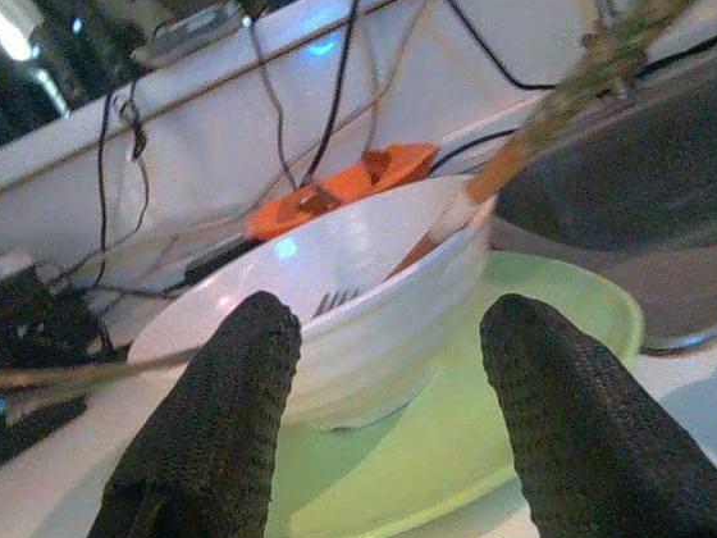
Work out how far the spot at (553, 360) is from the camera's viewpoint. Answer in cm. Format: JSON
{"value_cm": 7.8}
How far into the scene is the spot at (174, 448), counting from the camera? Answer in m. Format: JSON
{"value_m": 0.061}
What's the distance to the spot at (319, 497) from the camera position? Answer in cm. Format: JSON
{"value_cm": 17.4}
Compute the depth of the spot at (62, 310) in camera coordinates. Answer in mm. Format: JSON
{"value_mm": 556}
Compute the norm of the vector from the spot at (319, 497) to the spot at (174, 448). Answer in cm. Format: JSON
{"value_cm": 12.7}
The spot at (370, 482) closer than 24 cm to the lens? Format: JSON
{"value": true}
